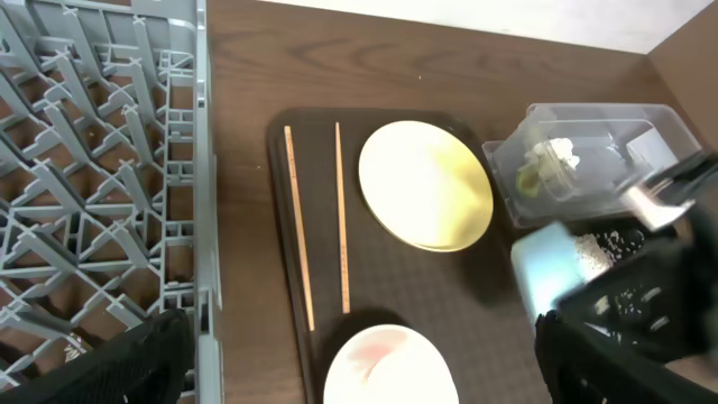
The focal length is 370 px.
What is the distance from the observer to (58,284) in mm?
307

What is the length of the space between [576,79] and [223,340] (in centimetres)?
78.8

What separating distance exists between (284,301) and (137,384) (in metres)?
0.286

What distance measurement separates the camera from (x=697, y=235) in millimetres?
232

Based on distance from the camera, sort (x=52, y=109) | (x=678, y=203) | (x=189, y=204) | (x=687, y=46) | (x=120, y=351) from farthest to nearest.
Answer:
1. (x=687, y=46)
2. (x=189, y=204)
3. (x=52, y=109)
4. (x=678, y=203)
5. (x=120, y=351)

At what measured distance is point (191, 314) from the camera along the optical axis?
1.035 feet

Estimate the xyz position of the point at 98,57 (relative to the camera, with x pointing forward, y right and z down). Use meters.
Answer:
(0.400, -0.292, -0.161)

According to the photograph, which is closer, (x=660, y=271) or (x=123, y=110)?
(x=660, y=271)

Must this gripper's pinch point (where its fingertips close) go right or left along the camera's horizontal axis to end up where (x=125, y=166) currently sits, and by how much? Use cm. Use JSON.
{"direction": "left", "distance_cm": 18.6}

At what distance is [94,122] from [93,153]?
4.0 cm

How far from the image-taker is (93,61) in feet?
1.288

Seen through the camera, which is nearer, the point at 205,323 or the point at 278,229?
the point at 205,323

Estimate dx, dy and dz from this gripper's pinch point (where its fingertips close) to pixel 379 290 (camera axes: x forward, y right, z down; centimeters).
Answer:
(29.9, 2.1, 6.1)

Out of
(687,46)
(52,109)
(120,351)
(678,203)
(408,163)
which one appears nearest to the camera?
(120,351)

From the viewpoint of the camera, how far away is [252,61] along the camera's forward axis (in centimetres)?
48.9

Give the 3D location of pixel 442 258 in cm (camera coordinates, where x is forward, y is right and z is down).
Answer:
(43.7, 9.8, 6.7)

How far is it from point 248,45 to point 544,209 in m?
0.465

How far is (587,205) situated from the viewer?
514mm

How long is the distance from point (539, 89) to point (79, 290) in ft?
2.418

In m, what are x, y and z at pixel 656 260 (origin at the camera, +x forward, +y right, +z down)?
(0.241, 0.198, 0.039)

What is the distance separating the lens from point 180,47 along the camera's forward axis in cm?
43.6

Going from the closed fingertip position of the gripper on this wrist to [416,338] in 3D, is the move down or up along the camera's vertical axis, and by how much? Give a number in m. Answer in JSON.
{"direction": "down", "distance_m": 0.090}

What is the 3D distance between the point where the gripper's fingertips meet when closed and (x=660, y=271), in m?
0.248

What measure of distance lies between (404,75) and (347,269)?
1.099 feet

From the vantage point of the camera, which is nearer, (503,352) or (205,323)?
(205,323)

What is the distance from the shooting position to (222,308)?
0.339m

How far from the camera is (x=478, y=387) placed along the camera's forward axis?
0.381 m
